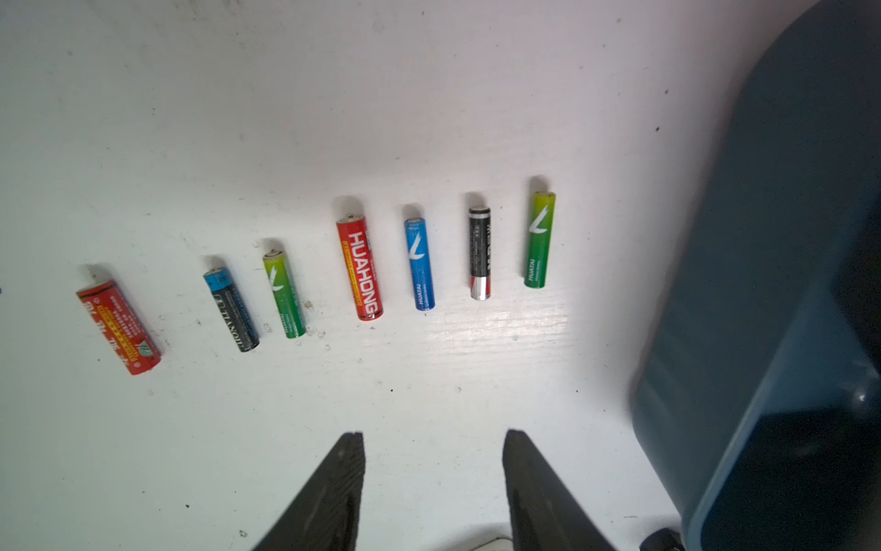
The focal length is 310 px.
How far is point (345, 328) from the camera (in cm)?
17.0
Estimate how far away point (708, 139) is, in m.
0.14
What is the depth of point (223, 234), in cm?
15.1
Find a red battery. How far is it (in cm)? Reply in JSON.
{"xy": [102, 299], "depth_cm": 15.2}
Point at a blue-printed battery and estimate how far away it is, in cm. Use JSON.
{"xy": [414, 226], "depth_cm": 14.1}
